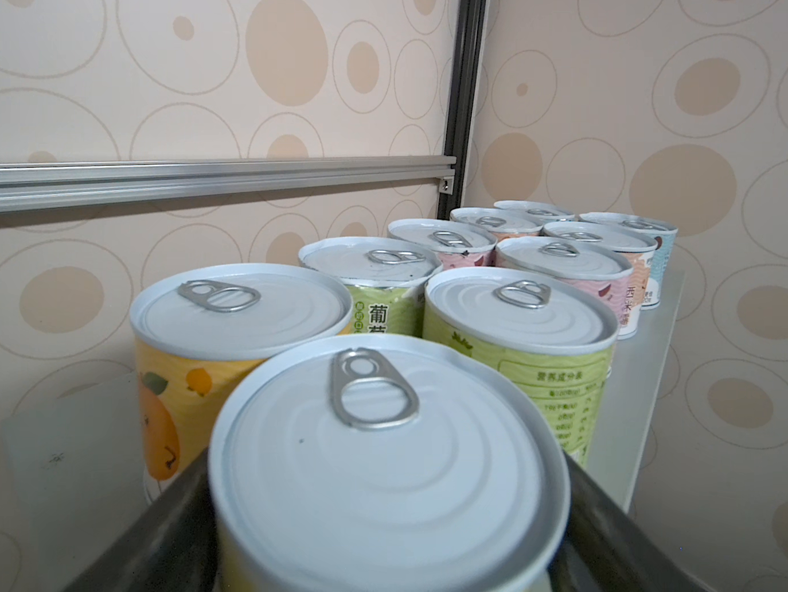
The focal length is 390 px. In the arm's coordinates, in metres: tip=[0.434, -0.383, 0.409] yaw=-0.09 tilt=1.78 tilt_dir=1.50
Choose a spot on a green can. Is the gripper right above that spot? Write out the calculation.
Green can: pixel (522, 332)
Going straight down, the gripper lands at: (379, 470)
Offset right in the picture ≈ 0.051 m
Offset up in the picture ≈ 0.048 m
Picture right, in the arm's axes = (cos(yaw), sin(yaw)) = (cos(-0.09), sin(-0.09)) = (0.996, -0.090)
Picture up, in the arm's axes = (-sin(yaw), cos(yaw)) = (0.090, 0.996)
Move = offset right * picture right + offset up * picture up = 0.051 * (0.996, -0.090) + 0.048 * (0.090, 0.996) = (0.055, 0.043) m
New position = tip + move = (0.434, -0.383) + (0.055, 0.043) = (0.489, -0.340) m
Distance to move = sqrt(0.055^2 + 0.043^2) = 0.070 m
Lined up (within 0.02 m)? 0.070 >= 0.02, so no
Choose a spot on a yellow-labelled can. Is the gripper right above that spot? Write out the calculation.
Yellow-labelled can: pixel (385, 469)
Going straight down, the gripper lands at: (379, 470)
Offset right in the picture ≈ 0.000 m
Offset up in the picture ≈ -0.015 m
Picture right, in the arm's axes = (cos(yaw), sin(yaw)) = (cos(-0.09), sin(-0.09)) = (0.996, -0.090)
Picture up, in the arm's axes = (-sin(yaw), cos(yaw)) = (0.090, 0.996)
Move = offset right * picture right + offset up * picture up = 0.000 * (0.996, -0.090) + (-0.015) * (0.090, 0.996) = (-0.001, -0.015) m
New position = tip + move = (0.434, -0.383) + (-0.001, -0.015) = (0.433, -0.398) m
Distance to move = sqrt((-0.001)^2 + (-0.015)^2) = 0.015 m
Lined up (within 0.02 m)? 0.015 < 0.02, so yes
